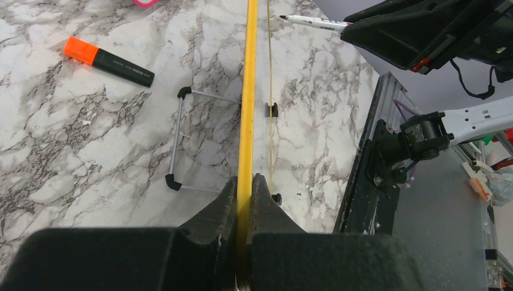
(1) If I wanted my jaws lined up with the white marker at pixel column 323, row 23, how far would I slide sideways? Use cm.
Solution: 7.7 cm to the right
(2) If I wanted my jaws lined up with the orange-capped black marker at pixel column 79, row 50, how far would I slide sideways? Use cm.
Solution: 21.4 cm to the left
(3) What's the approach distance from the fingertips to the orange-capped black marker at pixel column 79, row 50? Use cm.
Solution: 22.0 cm
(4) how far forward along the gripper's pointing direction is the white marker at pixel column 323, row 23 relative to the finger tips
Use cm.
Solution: 19.5 cm
